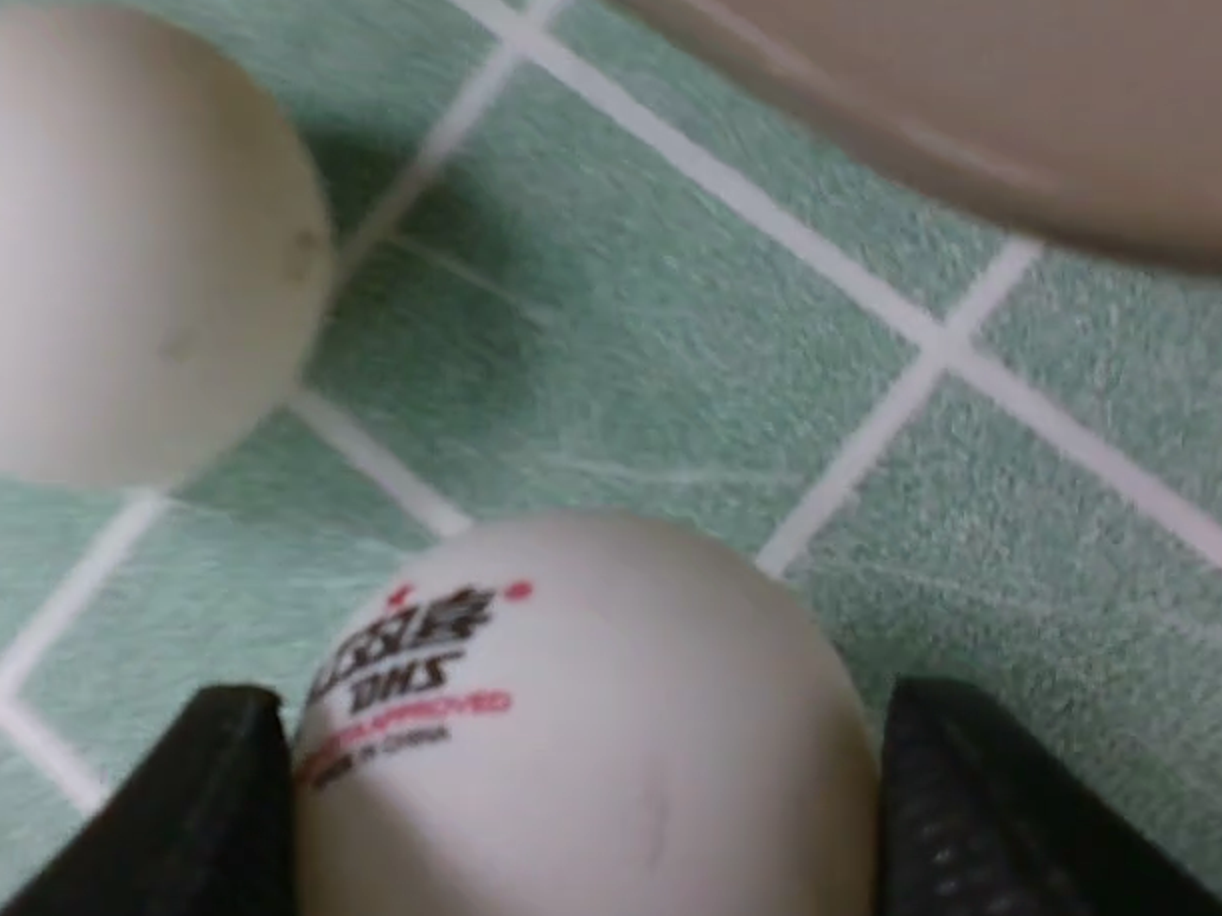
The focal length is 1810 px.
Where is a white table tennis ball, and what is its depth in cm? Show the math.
Pixel: (587, 747)
Edge pixels: (297, 777), (875, 777)
Span in pixels = 875 - 297 = 578 px
Real span ≈ 3.5 cm
Depth = focal length × real span / span in pixels = 1810 × 3.5 / 578 = 11.0 cm
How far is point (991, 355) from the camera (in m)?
0.152
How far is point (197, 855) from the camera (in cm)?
9.3
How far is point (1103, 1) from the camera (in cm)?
6.3
